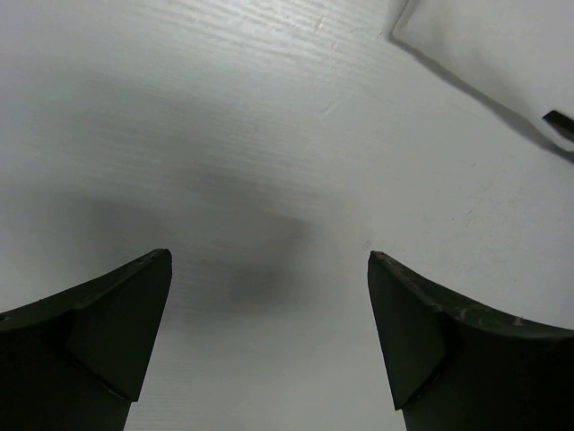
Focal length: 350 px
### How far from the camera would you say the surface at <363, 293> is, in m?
0.23 m

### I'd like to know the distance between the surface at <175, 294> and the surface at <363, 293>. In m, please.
0.12 m

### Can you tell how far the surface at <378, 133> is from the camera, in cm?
19 cm

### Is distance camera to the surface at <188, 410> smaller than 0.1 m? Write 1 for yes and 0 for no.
0

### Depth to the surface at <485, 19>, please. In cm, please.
17 cm

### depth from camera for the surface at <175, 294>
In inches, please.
8 in

